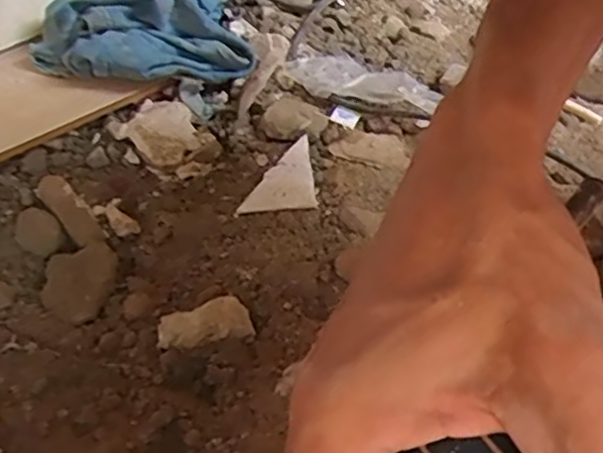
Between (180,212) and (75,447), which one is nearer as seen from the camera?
(75,447)

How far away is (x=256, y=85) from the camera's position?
0.591m

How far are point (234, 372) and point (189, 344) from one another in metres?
0.035

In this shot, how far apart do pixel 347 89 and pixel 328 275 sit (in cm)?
21.4

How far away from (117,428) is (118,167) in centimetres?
22.4

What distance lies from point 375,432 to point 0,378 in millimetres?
282

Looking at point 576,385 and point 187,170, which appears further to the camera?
point 187,170

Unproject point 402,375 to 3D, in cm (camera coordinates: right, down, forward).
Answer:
(2.6, 3.8, 16.9)

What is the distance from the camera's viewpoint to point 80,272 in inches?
17.14

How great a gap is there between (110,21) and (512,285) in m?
0.466

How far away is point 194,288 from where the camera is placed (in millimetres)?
440

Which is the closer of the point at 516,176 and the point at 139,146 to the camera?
the point at 516,176

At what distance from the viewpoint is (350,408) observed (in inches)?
6.61

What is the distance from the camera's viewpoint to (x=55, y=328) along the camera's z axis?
1.326 ft

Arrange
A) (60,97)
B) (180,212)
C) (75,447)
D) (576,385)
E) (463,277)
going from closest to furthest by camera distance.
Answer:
(576,385), (463,277), (75,447), (180,212), (60,97)

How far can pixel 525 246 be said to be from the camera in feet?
0.571

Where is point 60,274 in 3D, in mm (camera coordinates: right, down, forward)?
(-153, 30, 433)

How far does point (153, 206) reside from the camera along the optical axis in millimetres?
495

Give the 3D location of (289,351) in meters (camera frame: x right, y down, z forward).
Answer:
(-0.007, 0.076, 0.408)

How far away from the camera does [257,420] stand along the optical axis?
0.368 meters

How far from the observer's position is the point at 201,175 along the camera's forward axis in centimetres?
50.8

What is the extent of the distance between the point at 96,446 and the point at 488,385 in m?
0.255

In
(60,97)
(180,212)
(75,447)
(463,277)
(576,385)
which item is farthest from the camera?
(60,97)
